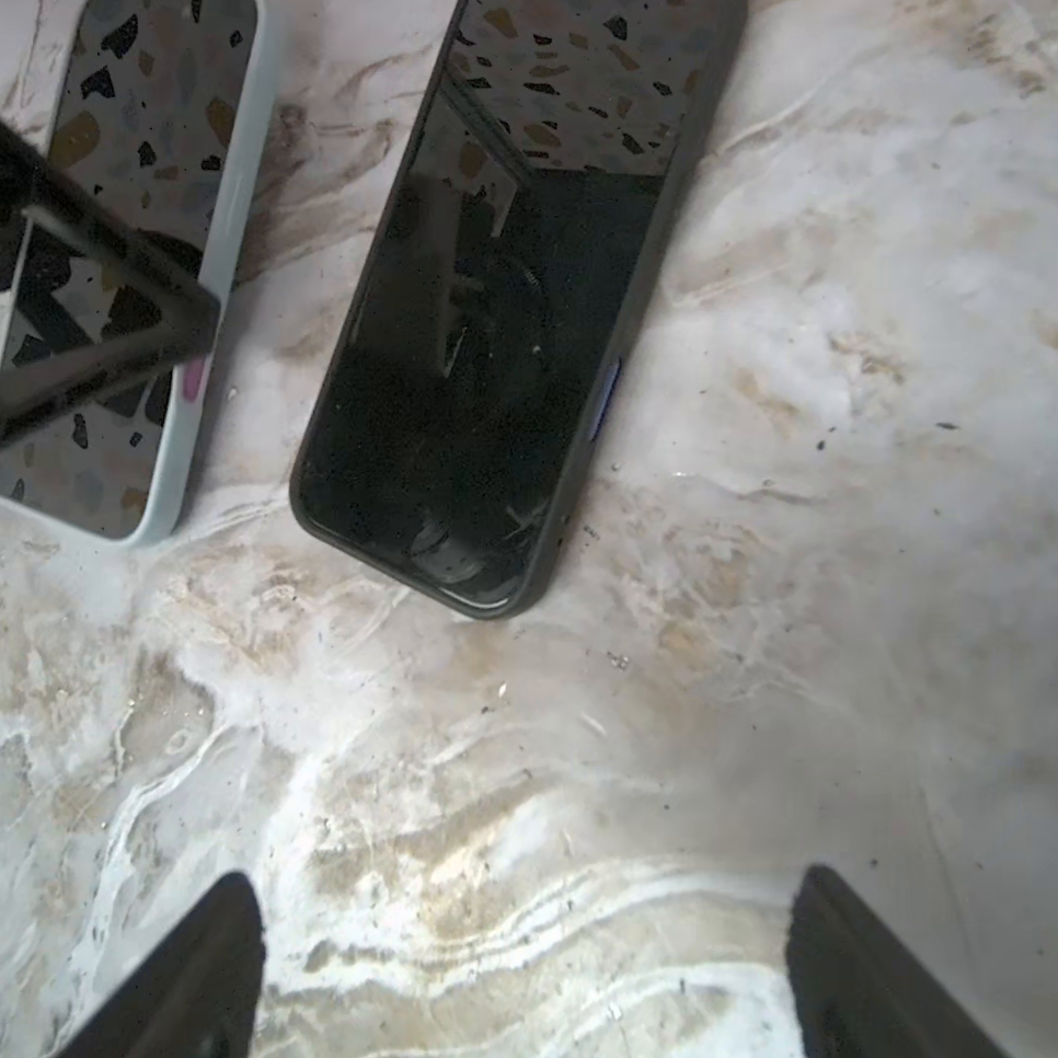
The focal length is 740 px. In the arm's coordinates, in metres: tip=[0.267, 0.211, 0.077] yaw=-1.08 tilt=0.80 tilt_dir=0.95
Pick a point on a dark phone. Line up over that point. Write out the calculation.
Dark phone: at (588, 48)
Spot straight below the gripper: (646, 823)
Offset right in the picture ≈ -0.002 m
Offset up in the picture ≈ 0.158 m
Picture right, in the arm's axes = (cos(yaw), sin(yaw)) = (cos(-1.08), sin(-1.08)) = (0.471, -0.882)
Picture up, in the arm's axes = (-sin(yaw), cos(yaw)) = (0.882, 0.471)
Move = offset right · picture right + offset up · picture up = -0.002 · (0.471, -0.882) + 0.158 · (0.882, 0.471) = (0.138, 0.076) m
Target = tip + move = (0.267, 0.211) + (0.138, 0.076) = (0.405, 0.287) m
Distance to move = √(0.138² + 0.076²) = 0.158 m
Lined up to begin with (within 0.02 m)? 0.158 ≥ 0.02, so no
